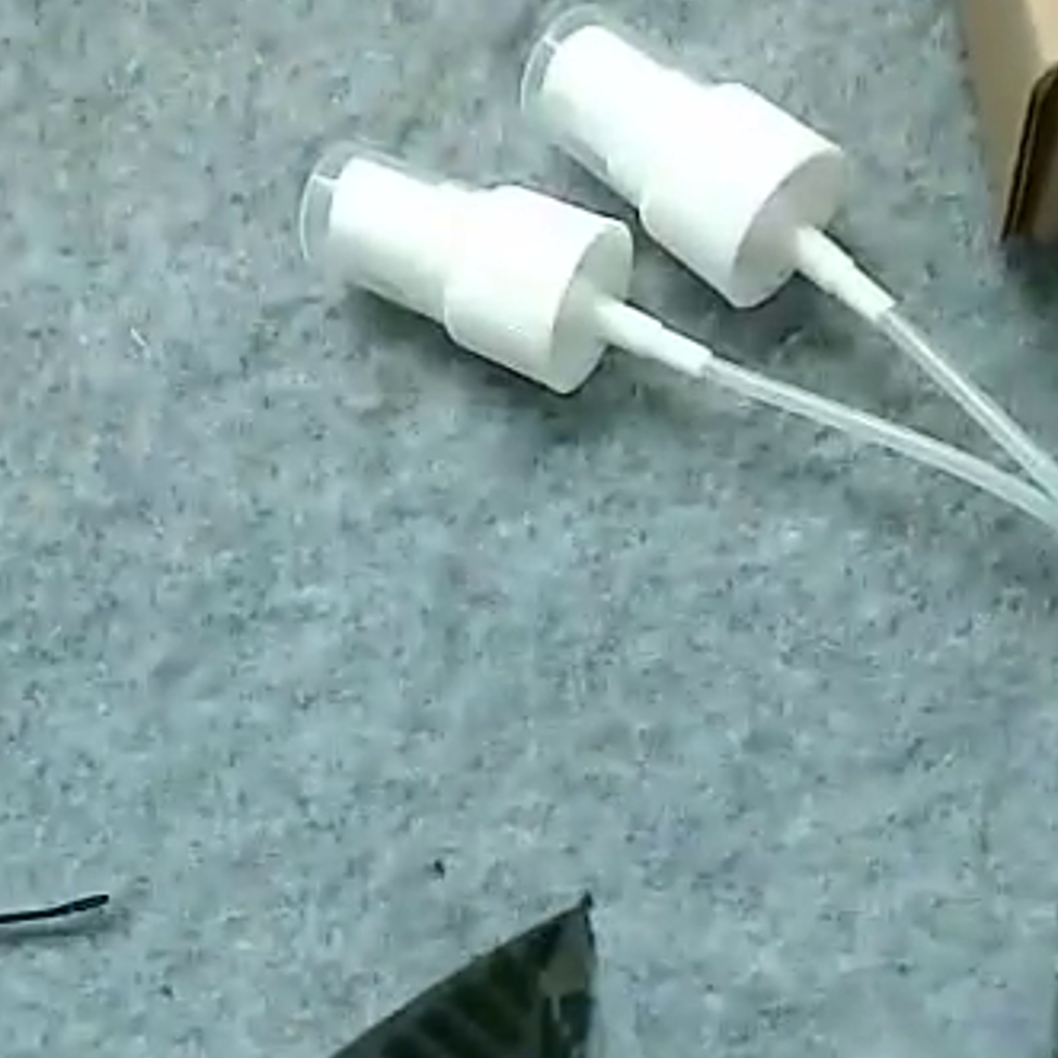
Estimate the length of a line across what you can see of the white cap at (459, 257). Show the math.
Actual size ~ 4.4 cm
Edge pixels: (305, 198), (598, 311)
Apparent size = sqrt((598 - 305)**2 + (311 - 198)**2) = 314 px
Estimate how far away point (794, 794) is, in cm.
19.0
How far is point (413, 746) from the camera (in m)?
0.199
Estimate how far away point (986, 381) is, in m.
0.191
